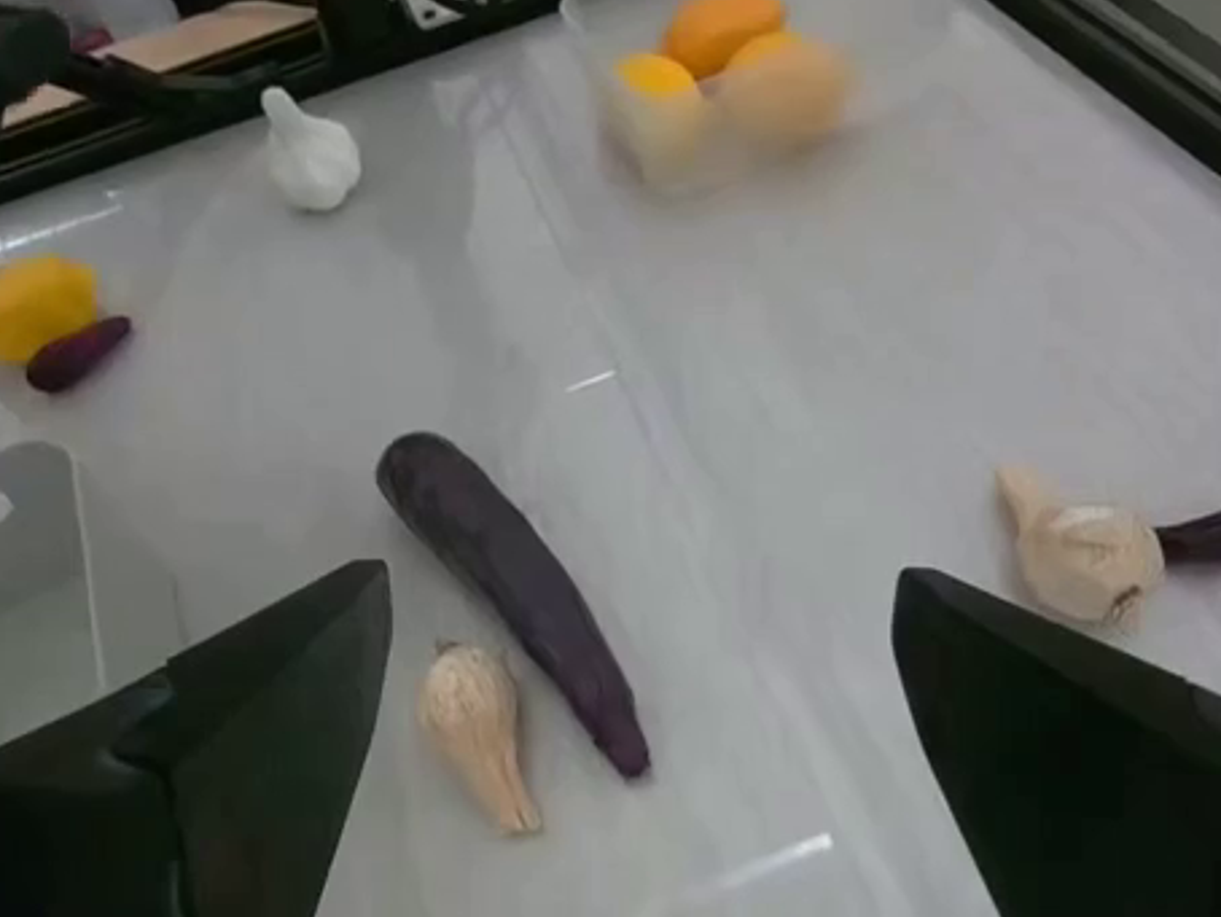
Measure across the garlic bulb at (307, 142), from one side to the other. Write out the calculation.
True span ≈ 4.6 cm
Edge pixels: (273, 177), (328, 121)
Span in pixels = √((328 - 273)² + (177 - 121)²) = 78 px
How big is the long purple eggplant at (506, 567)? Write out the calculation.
True span ≈ 14.7 cm
Edge pixels: (398, 442), (640, 723)
Span in pixels = √((640 - 398)² + (723 - 442)²) = 371 px
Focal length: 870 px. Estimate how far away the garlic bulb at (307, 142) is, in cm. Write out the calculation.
Depth = focal length × true span / span in pixels = 870 × 4.6 / 78 = 51.3 cm
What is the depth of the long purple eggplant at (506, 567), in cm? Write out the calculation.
Depth = focal length × true span / span in pixels = 870 × 14.7 / 371 = 34.5 cm
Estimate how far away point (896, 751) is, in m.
0.293
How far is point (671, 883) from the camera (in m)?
0.282
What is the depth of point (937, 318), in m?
0.396
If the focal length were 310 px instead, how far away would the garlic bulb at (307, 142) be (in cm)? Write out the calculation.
Depth = focal length × true span / span in pixels = 310 × 4.6 / 78 = 18.3 cm
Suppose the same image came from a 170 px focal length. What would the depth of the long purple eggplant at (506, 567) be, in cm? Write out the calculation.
Depth = focal length × true span / span in pixels = 170 × 14.7 / 371 = 6.7 cm
